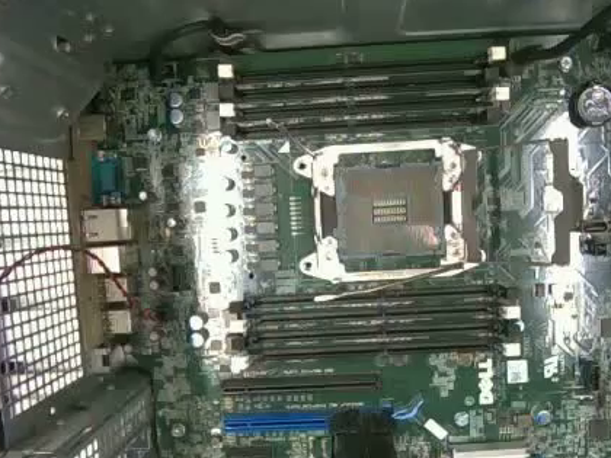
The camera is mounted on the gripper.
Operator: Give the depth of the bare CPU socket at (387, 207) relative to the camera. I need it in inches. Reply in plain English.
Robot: The camera is separated from the bare CPU socket at (387, 207) by 12.4 in.
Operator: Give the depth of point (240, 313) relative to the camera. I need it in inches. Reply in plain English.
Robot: The camera is separated from point (240, 313) by 12.8 in.
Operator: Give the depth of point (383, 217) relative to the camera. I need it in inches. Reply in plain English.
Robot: The camera is separated from point (383, 217) by 12.4 in.
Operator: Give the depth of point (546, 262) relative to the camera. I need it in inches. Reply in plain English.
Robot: The camera is separated from point (546, 262) by 12.1 in.
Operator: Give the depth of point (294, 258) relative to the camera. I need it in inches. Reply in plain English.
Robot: The camera is separated from point (294, 258) by 12.6 in.
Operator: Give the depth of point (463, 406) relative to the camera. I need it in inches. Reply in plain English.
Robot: The camera is separated from point (463, 406) by 12.4 in.
